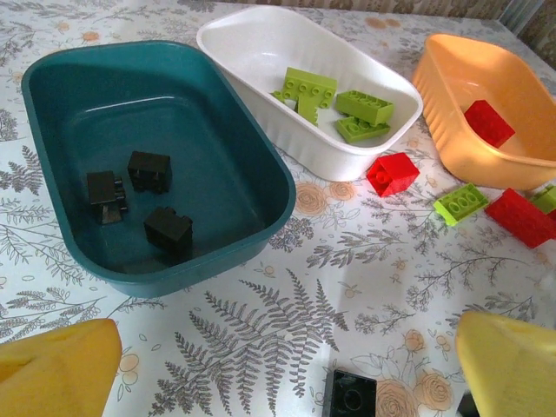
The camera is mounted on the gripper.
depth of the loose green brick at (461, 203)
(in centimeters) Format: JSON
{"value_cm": 37.8}
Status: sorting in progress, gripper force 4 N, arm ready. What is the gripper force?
4 N
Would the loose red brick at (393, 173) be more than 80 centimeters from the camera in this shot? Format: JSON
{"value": false}
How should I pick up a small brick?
Grip it gently by opposite sides.
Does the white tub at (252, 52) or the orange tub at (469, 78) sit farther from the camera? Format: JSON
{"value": "orange tub"}
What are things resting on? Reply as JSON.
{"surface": "white cloth or covering", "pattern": "ferns and flowers"}
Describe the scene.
Three plastic tubs in teal, white and orange stand on a surface with a plant pattern, holding toy bricks that look sorted by colour. Some red, green and black bricks are still lying outside the tubs. Yellow gripper fingers show at the lower corners.
